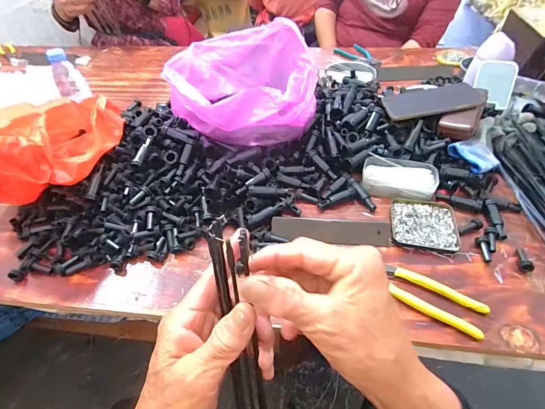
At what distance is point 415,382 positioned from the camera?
0.665 feet

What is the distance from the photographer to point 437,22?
1.074m

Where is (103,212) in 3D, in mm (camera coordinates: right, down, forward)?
(-266, 13, 524)

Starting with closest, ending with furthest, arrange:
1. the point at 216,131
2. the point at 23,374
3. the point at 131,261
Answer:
the point at 131,261, the point at 216,131, the point at 23,374

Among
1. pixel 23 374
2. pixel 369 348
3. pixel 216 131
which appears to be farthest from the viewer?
pixel 23 374

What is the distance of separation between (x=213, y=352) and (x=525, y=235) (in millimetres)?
510

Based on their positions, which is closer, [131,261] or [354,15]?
[131,261]

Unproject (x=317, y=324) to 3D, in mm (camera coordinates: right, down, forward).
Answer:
(27, 72, 201)

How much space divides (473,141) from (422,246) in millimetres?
230

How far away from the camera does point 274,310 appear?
0.206 metres

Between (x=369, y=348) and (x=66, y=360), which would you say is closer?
(x=369, y=348)

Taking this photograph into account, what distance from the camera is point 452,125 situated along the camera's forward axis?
1.920ft

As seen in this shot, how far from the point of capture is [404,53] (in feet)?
3.161

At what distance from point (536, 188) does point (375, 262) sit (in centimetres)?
50.1

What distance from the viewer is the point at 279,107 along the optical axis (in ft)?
1.805

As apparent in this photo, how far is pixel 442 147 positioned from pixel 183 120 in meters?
0.462

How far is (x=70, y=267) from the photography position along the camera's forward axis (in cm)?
48.3

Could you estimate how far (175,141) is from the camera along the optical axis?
583mm

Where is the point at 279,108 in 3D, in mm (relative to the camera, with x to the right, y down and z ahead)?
(11, -158, 551)

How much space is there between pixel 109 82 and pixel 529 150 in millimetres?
998

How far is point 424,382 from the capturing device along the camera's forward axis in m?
0.207

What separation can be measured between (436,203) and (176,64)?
501 mm

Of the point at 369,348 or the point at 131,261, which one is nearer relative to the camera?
the point at 369,348
